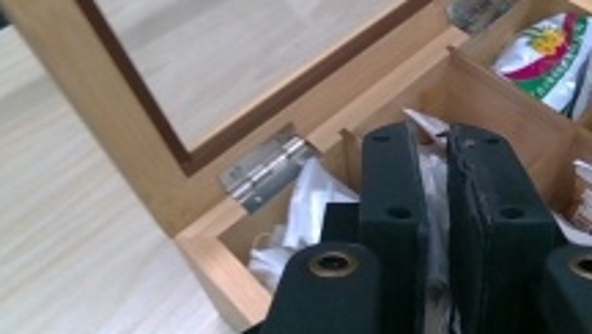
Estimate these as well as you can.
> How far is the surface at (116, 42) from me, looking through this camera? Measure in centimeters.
21 cm.
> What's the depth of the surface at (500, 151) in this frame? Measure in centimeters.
10 cm.
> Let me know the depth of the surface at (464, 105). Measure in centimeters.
29 cm.
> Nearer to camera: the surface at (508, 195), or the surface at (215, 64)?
The surface at (508, 195).
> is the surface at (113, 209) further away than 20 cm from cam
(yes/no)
Yes.
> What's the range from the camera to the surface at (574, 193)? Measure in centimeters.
24 cm.
